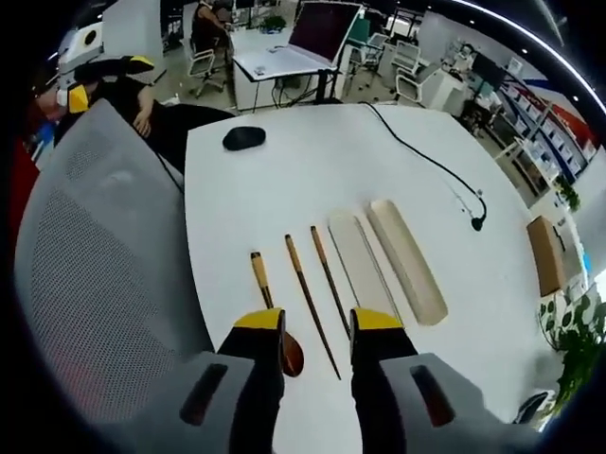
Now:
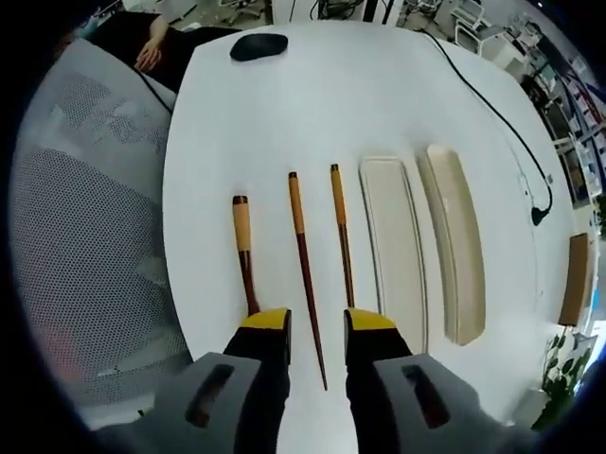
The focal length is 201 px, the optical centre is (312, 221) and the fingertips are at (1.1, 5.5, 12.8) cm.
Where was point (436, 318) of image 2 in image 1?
[405, 312]
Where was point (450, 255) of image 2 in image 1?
[402, 270]
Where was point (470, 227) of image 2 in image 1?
[413, 248]
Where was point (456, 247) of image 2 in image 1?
[405, 263]
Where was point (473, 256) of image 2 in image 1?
[421, 266]
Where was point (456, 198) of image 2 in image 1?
[398, 231]
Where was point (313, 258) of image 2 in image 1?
[310, 286]
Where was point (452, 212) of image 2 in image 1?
[396, 241]
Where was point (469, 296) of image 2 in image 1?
[427, 293]
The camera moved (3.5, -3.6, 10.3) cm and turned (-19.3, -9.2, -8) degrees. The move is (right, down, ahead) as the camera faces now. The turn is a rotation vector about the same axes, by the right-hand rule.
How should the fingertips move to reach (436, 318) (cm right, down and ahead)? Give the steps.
In image 1: (405, 312)
Lens distortion: large, but it has little effect on this depth
Without the rotation = (405, 312) rotated by (19.3, 9.2, 8) degrees = (426, 257)
Parallax in y = 257 − 318 = -61 px
Pixels from centre = 257 − 221 = 36 px
Depth = (focal length × move down − pixels from centre × move ahead) ÷ parallax = (201 × (-3.6) − 36 × 10.3) ÷ (-61) = (-723.6 − 370.8) ÷ (-61) = -1094.4 ÷ (-61) = 17.9 cm
Right of the camera ≈ 14.1 cm
Down from the camera ≈ 11.1 cm
Offset = (right, down, depth) − fingertips = (14.1, 11.1, 17.9) − (1.1, 5.5, 12.8) = (13.0, 5.6, 5.1) cm
Would closing now pinch that exact spot? no
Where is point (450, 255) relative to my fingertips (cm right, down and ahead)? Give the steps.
In image 1: (402, 270)
Lens distortion: large, but it has little effect on this depth
Without the rotation = (402, 270) rotated by (19.3, 9.2, 8) degrees = (436, 218)
Parallax in y = 218 − 255 = -37 px
Pixels from centre = 218 − 221 = -3 px
Depth = (focal length × move down − pixels from centre × move ahead) ÷ parallax = (201 × (-3.6) − (-3) × 10.3) ÷ (-37) = (-723.6 − (-30.9)) ÷ (-37) = -692.7 ÷ (-37) = 18.7 cm
Right of the camera ≈ 15.6 cm
Down from the camera ≈ 3.9 cm
Offset = (right, down, depth) − fingertips = (15.6, 3.9, 18.7) − (1.1, 5.5, 12.8) = (14.5, -1.6, 5.9) cm
Would closing now pinch that exact spot? no
